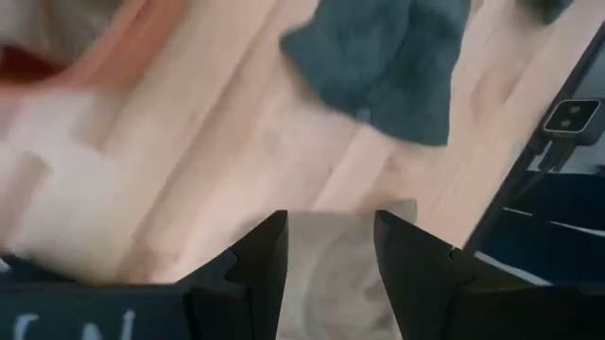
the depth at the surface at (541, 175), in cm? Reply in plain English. Along the camera's viewing axis, the surface at (541, 175) is 36.5cm out.
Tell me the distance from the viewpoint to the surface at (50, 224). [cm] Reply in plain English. From the viewpoint of this photo, the surface at (50, 224) is 27.8cm away.
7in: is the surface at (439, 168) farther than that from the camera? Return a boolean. True
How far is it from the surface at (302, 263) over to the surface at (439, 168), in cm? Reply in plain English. Going straight from the surface at (302, 263) to the surface at (439, 168) covers 19.3cm.
